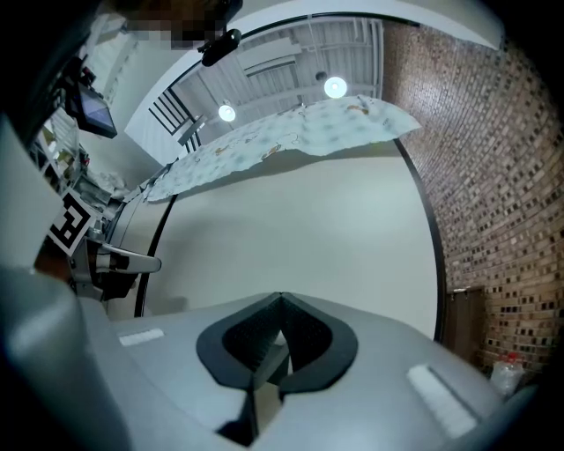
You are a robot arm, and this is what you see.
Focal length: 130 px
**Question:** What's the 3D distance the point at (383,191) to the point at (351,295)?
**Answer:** 18.3 centimeters.

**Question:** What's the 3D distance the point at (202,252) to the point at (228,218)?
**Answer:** 11.4 centimeters.

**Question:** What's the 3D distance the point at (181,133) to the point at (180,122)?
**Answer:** 29.9 centimeters.

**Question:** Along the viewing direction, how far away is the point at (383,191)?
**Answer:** 19.9 centimeters.

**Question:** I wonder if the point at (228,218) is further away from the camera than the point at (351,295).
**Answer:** Yes.

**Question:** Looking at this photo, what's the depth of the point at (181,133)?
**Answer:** 217.5 centimeters.

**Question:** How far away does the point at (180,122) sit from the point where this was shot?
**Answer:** 211.7 centimeters.

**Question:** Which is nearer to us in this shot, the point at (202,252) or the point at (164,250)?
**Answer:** The point at (202,252).

